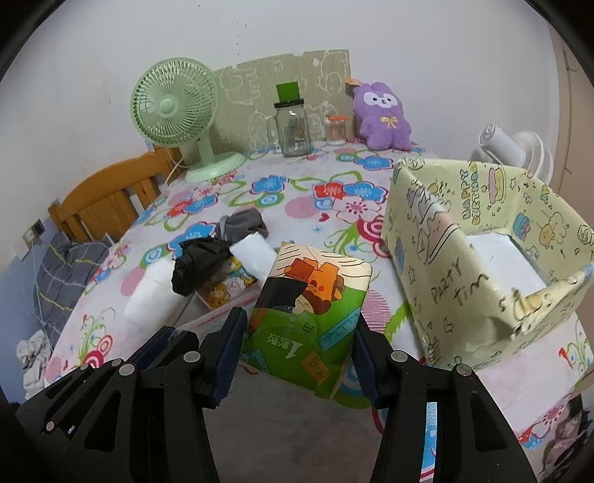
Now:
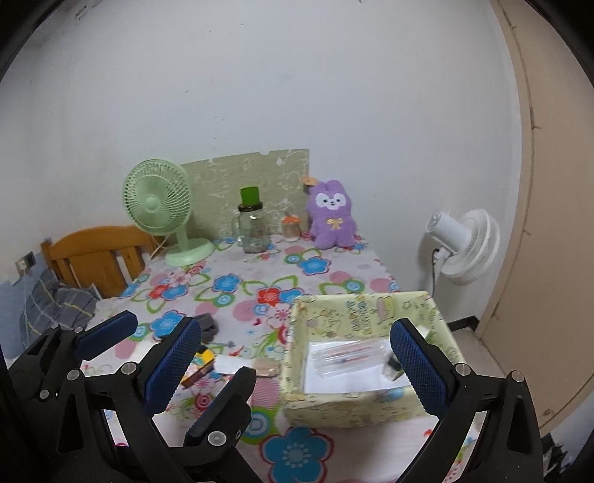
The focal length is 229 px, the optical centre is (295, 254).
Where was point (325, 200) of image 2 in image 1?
[374, 98]
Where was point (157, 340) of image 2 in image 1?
[175, 259]
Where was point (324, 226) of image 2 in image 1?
[378, 123]
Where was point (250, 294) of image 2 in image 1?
[305, 189]
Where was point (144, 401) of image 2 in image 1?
on the gripper
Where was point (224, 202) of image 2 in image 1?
[253, 109]
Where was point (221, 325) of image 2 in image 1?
[271, 226]
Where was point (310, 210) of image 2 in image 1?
[358, 109]
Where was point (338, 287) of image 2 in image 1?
hidden
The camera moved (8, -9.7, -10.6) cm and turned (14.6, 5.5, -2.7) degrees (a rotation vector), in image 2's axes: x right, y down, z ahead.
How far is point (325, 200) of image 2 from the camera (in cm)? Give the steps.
In image 1: (374, 98)
Lens distortion: too large to triangulate
Depth by eye ≈ 67.0 cm
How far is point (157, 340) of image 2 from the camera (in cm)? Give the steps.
In image 1: (175, 259)
Lens distortion: too large to triangulate
Depth by eye ≈ 36.4 cm
